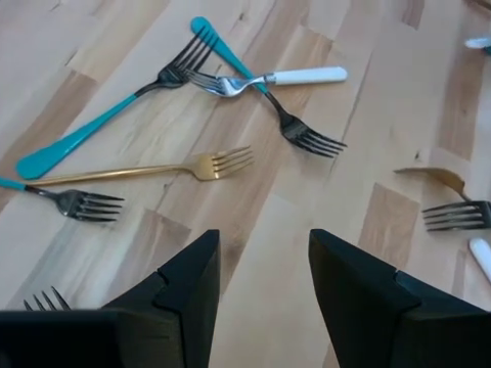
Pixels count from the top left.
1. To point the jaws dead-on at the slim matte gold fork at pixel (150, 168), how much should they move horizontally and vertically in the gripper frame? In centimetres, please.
The sideways and vertical offset from the gripper's axis to the slim matte gold fork at pixel (150, 168) is 8 cm to the left and 2 cm down.
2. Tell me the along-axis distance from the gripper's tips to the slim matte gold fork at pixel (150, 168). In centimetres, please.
Around 17 cm to go.
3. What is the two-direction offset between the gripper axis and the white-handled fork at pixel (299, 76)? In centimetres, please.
Just 5 cm to the right and 5 cm up.
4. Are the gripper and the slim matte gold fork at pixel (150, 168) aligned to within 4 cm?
No.
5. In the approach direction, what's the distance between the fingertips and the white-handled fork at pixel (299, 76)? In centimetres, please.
Approximately 25 cm.
